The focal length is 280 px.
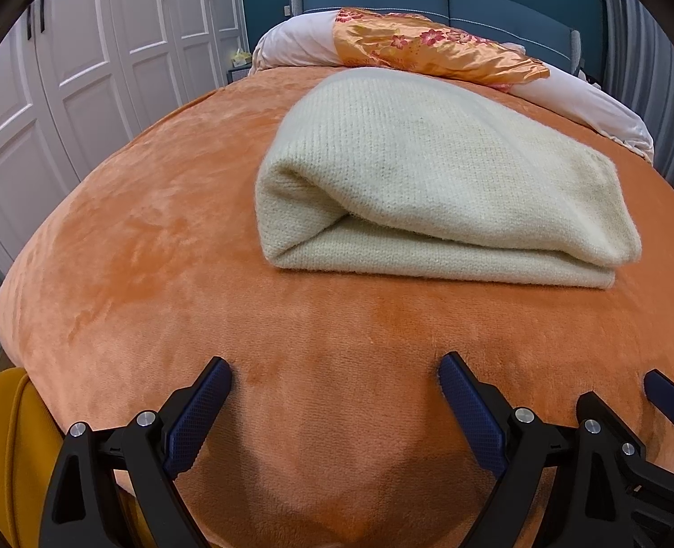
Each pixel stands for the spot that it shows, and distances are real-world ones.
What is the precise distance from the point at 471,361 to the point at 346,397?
0.184 feet

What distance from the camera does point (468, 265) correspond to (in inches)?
5.00

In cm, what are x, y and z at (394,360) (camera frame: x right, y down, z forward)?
(2.4, 3.6, 11.0)

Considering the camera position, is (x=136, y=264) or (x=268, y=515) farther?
(x=136, y=264)

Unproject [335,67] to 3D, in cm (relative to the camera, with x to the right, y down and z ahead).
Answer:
(-0.5, -72.6, 78.0)

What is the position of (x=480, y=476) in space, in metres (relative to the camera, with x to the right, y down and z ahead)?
(0.055, 0.076, 0.073)

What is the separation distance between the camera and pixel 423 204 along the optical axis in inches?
4.52

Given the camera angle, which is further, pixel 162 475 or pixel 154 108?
pixel 154 108

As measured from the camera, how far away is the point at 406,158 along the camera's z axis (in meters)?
0.119

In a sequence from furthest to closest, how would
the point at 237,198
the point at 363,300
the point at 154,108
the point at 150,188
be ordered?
the point at 154,108 → the point at 150,188 → the point at 237,198 → the point at 363,300

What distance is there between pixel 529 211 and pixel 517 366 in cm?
7.6

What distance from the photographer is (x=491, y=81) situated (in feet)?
2.081

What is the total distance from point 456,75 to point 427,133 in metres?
0.869

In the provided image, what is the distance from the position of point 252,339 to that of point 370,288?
0.200ft

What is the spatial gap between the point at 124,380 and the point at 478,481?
162 millimetres

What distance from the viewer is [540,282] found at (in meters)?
0.127

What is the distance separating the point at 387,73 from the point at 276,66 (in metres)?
0.966

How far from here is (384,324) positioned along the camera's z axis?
0.121 meters

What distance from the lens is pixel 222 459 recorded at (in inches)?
3.24

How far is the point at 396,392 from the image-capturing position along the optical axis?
0.101 metres

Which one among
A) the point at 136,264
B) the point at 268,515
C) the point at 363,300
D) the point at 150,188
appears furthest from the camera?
the point at 150,188

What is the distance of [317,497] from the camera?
74 millimetres
